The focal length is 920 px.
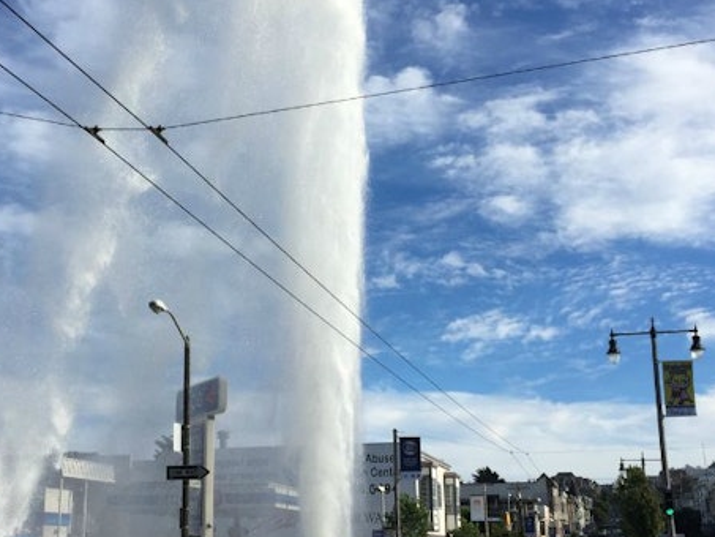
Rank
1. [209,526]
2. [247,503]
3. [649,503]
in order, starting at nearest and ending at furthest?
[209,526]
[649,503]
[247,503]

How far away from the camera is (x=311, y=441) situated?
34.9m

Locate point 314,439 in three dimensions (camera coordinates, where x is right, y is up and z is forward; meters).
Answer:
(-1.63, -6.51, 34.78)

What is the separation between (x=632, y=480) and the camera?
150 feet

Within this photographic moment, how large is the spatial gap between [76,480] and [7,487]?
407 inches

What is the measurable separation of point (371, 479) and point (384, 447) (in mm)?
2699

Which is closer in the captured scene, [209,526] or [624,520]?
[209,526]

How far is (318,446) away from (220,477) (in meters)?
28.1

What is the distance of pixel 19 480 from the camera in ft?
157

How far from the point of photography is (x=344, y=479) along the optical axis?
1386 inches

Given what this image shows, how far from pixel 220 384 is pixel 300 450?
180 inches

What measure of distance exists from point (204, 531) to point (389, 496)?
42165mm

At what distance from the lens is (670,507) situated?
31.0 m

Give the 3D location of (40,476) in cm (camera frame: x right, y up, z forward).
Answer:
(-1854, -1214, 5209)

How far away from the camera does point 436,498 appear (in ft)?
260

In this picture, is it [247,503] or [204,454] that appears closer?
[204,454]

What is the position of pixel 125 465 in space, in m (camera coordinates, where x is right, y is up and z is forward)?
(-15.94, -13.51, 61.77)

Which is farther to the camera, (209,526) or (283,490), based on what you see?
(283,490)

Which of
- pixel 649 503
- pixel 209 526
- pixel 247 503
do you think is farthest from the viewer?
pixel 247 503

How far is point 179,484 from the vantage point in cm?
5404

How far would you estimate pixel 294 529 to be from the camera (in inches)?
2520

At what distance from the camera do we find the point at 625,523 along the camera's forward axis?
1845 inches

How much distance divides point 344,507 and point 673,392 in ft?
43.8
